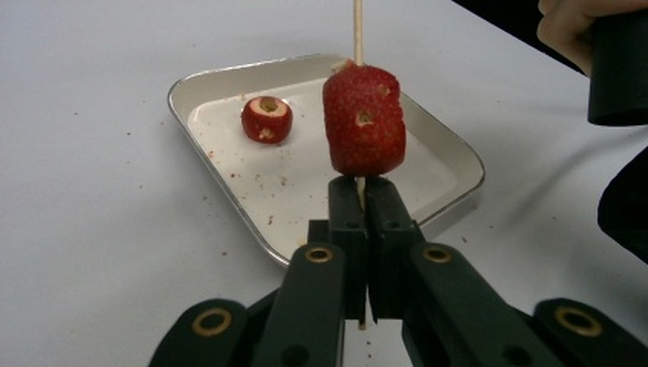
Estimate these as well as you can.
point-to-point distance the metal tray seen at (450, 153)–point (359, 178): 148 mm.
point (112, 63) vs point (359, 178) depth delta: 127 mm.
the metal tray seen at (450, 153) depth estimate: 219 mm.
